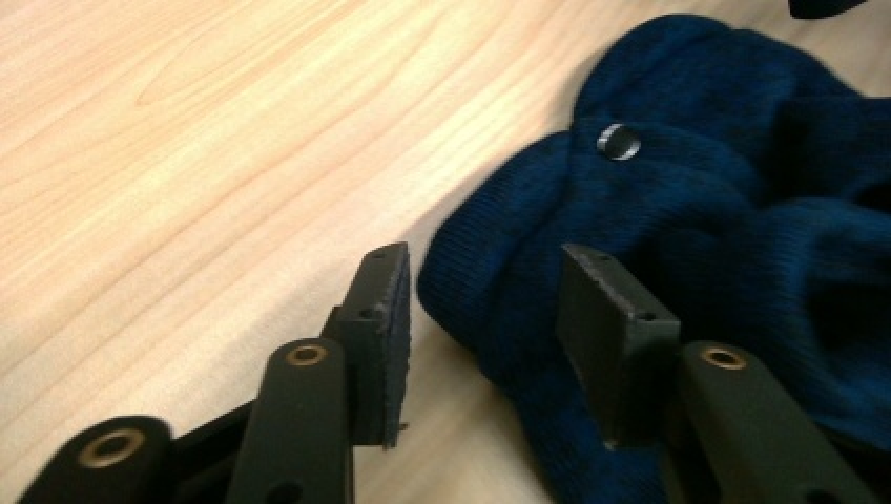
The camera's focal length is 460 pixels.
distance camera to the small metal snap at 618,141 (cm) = 14
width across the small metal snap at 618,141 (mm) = 13
